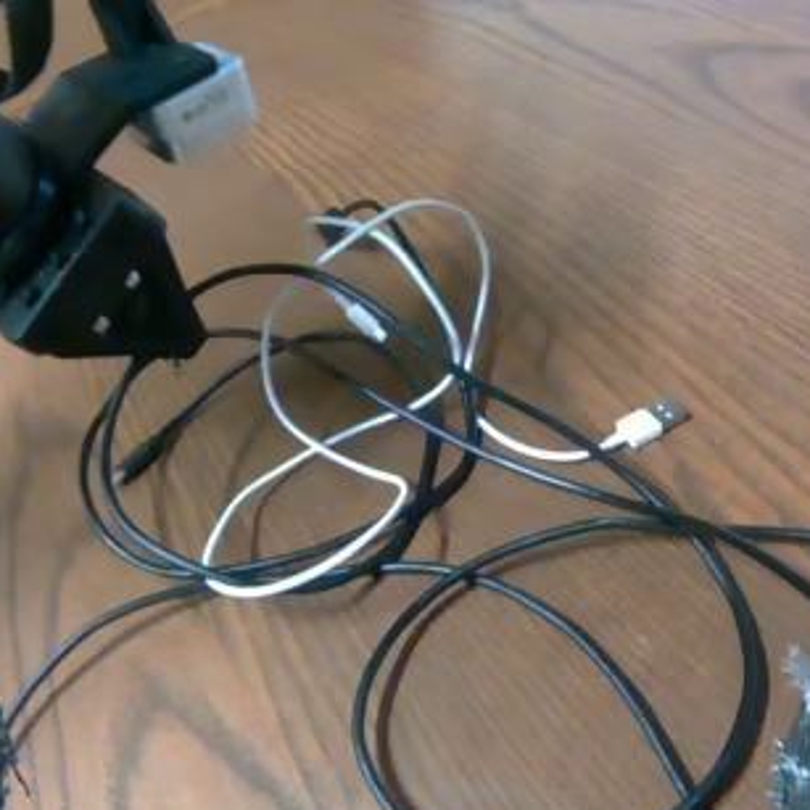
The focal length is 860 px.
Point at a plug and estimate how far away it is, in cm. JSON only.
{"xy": [186, 127], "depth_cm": 31.3}
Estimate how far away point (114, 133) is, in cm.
30.3
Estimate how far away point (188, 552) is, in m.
0.39
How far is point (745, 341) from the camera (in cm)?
37.4
